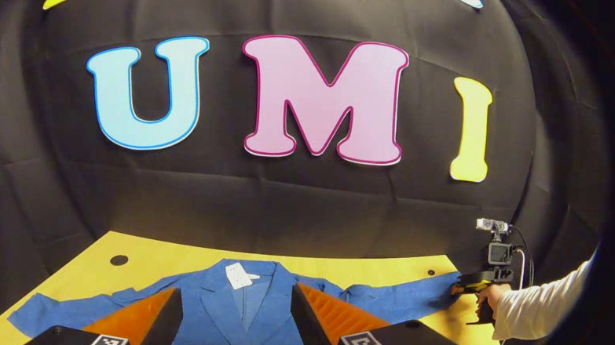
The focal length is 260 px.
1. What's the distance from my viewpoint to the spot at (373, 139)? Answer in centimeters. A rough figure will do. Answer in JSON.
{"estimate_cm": 55}
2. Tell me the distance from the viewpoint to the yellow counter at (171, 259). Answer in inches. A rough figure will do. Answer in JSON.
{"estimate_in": 23}
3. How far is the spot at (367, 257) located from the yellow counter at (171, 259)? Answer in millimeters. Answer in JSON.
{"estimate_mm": 571}
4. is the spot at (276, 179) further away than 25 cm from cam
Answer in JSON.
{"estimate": true}
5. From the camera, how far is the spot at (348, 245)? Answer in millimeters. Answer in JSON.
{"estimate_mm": 676}
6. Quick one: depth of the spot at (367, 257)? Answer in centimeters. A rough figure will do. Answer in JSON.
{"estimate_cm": 69}
